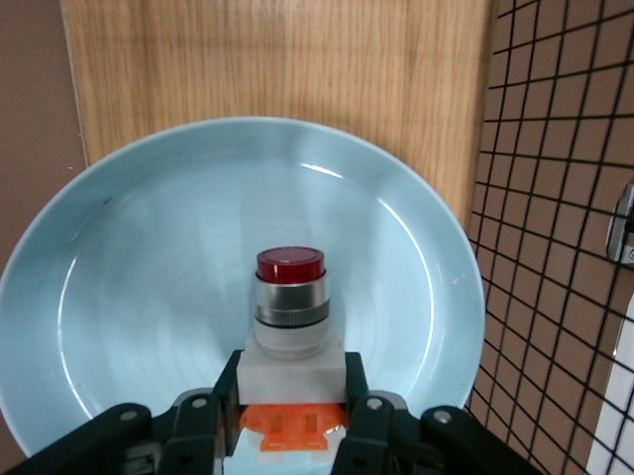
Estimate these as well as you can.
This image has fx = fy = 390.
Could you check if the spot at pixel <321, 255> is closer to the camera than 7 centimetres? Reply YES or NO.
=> NO
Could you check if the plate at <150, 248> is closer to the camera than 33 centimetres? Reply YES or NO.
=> YES
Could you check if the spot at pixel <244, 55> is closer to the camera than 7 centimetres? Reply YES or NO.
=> NO
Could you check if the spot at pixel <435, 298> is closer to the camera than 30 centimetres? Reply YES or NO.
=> YES
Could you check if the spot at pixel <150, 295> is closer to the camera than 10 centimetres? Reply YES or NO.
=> NO
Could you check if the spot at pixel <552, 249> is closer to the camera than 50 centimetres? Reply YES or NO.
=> YES
